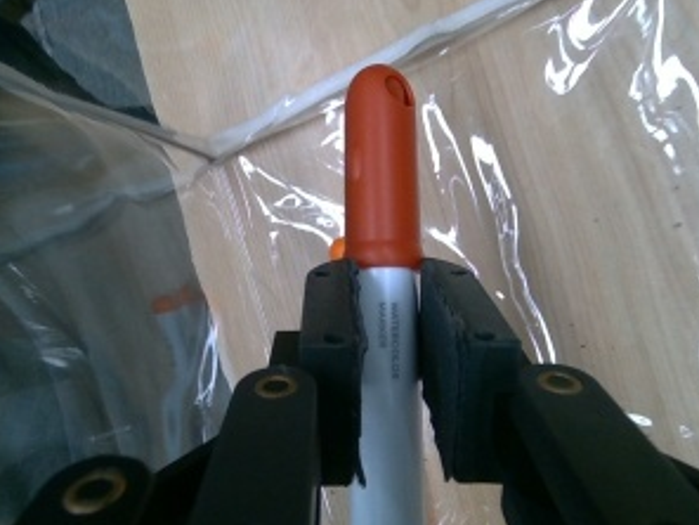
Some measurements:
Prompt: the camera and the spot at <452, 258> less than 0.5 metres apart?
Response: yes

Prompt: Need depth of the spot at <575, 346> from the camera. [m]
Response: about 0.186 metres

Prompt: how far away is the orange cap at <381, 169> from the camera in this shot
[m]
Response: about 0.122 metres

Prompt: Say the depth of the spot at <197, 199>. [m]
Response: about 0.228 metres

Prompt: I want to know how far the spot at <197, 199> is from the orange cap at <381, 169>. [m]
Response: about 0.130 metres

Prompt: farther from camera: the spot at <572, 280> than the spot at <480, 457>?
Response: yes

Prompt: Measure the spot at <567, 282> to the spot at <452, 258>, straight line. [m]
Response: about 0.042 metres

